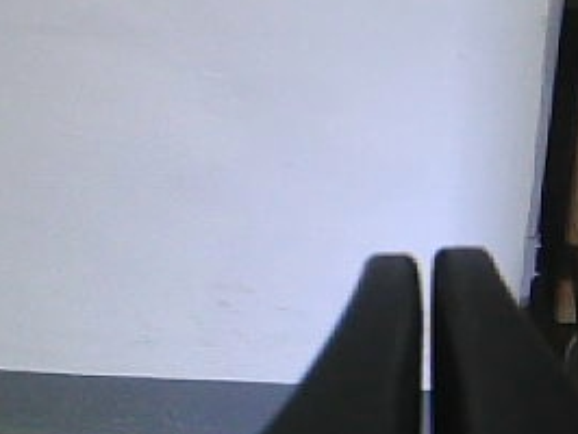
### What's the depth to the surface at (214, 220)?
0.989 m

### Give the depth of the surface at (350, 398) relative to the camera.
0.088 m

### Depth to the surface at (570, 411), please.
0.085 m

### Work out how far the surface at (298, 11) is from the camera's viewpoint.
0.820 m

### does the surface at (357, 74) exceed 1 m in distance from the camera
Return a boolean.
false

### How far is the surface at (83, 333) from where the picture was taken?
1.121 m

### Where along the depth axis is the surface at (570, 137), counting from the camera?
1.174 m

